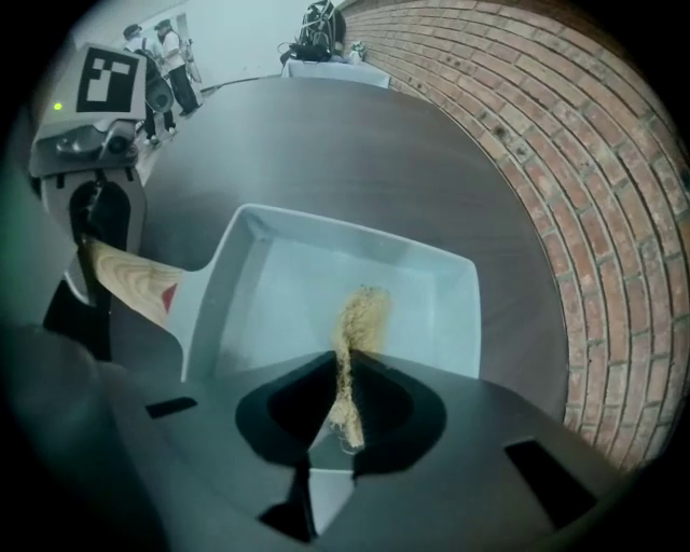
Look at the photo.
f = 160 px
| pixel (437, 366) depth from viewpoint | 119 millimetres |
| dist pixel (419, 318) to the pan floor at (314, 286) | 98 millimetres |
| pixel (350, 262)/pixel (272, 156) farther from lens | Pixel (272, 156) |
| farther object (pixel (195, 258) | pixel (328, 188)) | Pixel (328, 188) |
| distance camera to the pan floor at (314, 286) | 130 millimetres |
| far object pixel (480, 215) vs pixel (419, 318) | Pixel (480, 215) |
